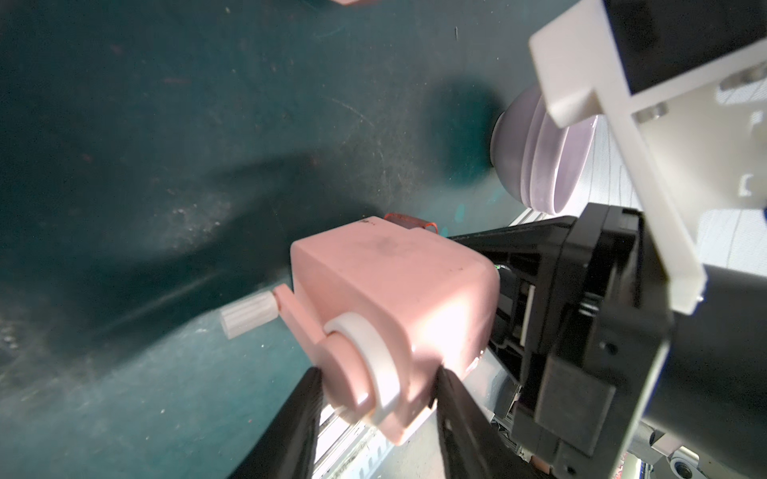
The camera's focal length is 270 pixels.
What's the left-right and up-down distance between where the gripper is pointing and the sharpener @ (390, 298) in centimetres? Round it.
right 0; up 3
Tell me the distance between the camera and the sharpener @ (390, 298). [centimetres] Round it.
9
